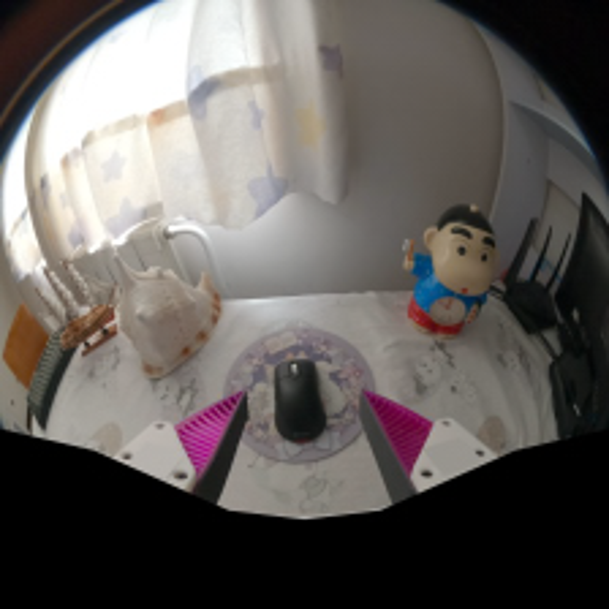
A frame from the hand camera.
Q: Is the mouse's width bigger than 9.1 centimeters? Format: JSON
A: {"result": false}
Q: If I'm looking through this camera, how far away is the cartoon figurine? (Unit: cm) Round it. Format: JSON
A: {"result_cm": 28}
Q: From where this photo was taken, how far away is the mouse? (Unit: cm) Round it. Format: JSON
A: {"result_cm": 28}
